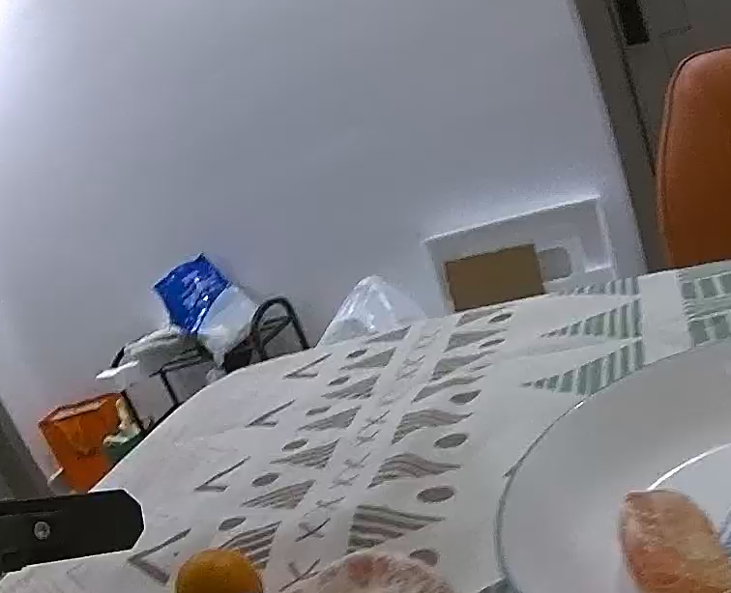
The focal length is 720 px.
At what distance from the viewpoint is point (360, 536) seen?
1.090 feet

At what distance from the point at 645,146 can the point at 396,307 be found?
2.396 ft

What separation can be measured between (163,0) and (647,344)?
1.93 metres

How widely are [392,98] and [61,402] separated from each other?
70.12 inches

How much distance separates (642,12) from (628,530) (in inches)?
61.28

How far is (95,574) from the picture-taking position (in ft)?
1.33

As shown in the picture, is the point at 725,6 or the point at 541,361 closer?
the point at 541,361

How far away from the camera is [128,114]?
6.905 feet

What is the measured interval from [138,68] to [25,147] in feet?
1.92

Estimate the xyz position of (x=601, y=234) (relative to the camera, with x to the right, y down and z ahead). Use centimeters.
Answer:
(56.6, -16.2, 169.0)

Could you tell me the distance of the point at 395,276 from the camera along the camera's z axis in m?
1.97

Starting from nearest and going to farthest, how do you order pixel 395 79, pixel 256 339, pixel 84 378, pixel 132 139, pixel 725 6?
pixel 725 6, pixel 395 79, pixel 256 339, pixel 132 139, pixel 84 378

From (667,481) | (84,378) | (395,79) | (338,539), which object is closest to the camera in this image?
(667,481)

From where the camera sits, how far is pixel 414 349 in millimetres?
563

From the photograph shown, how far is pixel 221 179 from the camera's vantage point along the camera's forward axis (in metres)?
2.07

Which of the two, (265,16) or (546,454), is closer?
(546,454)

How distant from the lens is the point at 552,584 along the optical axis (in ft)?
0.71

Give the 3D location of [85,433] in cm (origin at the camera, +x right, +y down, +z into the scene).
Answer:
(-104.0, 45.2, 247.6)

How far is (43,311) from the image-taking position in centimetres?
253.5

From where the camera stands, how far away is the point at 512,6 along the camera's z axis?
5.271ft

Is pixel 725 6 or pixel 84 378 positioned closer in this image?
pixel 725 6

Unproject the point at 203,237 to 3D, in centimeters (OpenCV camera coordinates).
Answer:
(-49.4, -19.0, 216.1)

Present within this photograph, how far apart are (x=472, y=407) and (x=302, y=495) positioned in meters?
0.11
